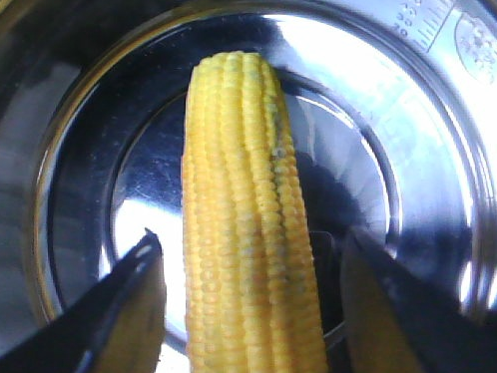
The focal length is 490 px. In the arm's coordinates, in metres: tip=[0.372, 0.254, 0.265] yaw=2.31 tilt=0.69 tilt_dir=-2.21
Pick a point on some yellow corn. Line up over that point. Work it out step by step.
Yellow corn: at (242, 233)
Where the gripper would land: (273, 271)
Error right in the picture ~ -0.010 m
Error up in the picture ~ 0.012 m
Picture right, in the arm's axes = (cos(yaw), sin(yaw)) = (cos(2.31), sin(2.31)) = (-0.674, 0.739)
Picture up, in the arm's axes = (-sin(yaw), cos(yaw)) = (-0.739, -0.674)
Move = error right * picture right + error up * picture up = -0.010 * (-0.674, 0.739) + 0.012 * (-0.739, -0.674) = (-0.002, -0.015) m
Target = tip + move = (0.372, 0.254) + (-0.002, -0.015) = (0.370, 0.239) m
Length of the move = sqrt((-0.002)**2 + (-0.015)**2) = 0.015 m
Already lined up (within 0.02 m)? 0.015 < 0.02, so yes
